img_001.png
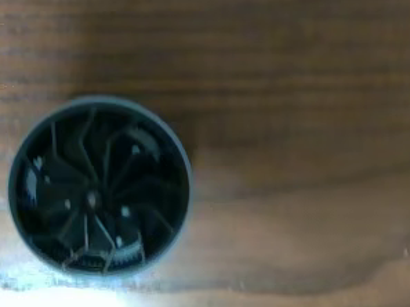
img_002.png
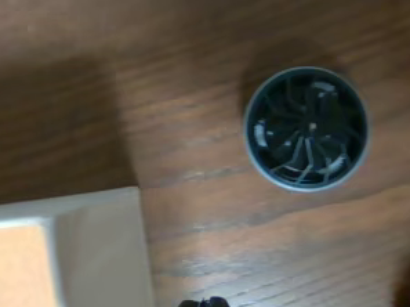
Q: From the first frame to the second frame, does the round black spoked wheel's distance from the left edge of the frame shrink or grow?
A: Grow.
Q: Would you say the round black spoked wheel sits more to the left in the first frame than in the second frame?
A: Yes.
